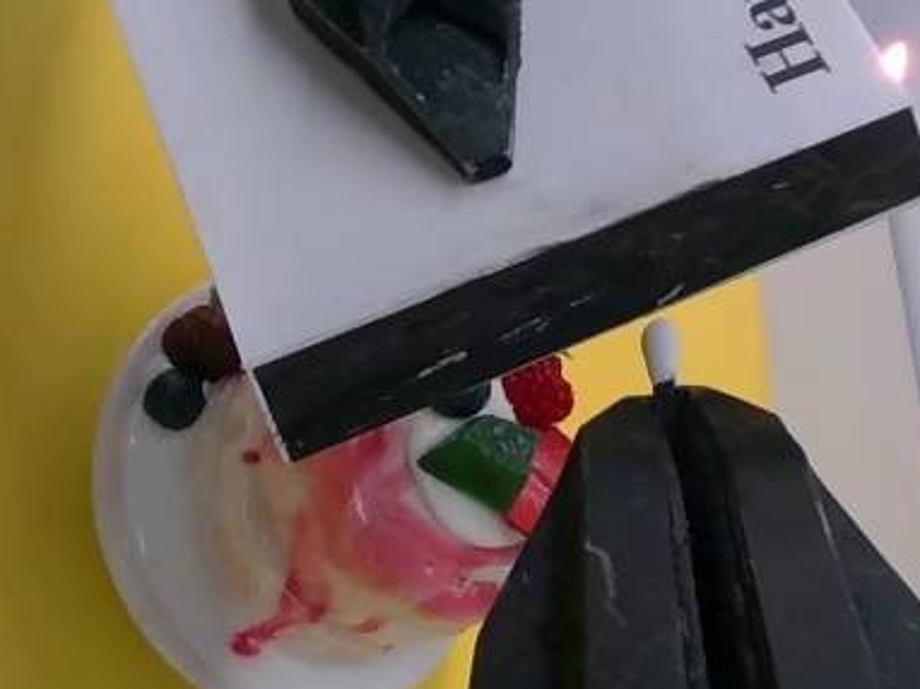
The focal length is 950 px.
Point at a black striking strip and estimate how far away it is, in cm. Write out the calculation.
Pixel: (374, 374)
Edge pixels: (581, 239), (616, 324)
Size in pixels = √((616 - 581)² + (324 - 239)²) = 92 px
Real size ≈ 1.1 cm
Depth = focal length · real size / size in pixels = 950 · 1.1 / 92 = 11.4 cm
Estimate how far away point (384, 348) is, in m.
0.104
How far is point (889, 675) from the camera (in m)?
0.063
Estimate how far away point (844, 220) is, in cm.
11.7
